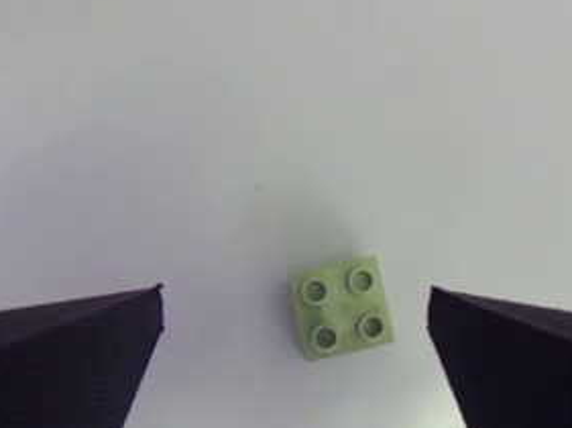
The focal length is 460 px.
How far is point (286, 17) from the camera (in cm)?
21.3
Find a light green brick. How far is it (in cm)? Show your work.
Position in the image: (347, 310)
Edges: (296, 318), (385, 297)
Size in pixels = √((385 - 296)² + (318 - 297)²) = 91 px
Real size ≈ 3.2 cm
Distance = focal length × real size / size in pixels = 460 × 3.2 / 91 = 16.2 cm
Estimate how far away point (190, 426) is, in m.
0.158
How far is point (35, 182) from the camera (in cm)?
18.7
